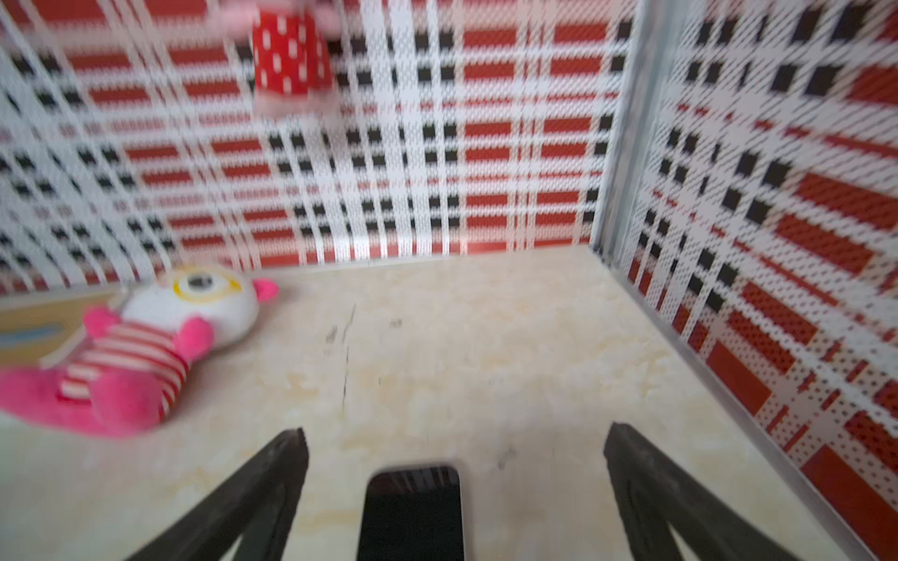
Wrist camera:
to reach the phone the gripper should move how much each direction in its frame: left 28 mm, down 153 mm, forward 58 mm
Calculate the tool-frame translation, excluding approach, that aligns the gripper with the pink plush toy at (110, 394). left 270 mm, down 99 mm
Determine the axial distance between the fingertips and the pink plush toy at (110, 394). approx. 116 mm
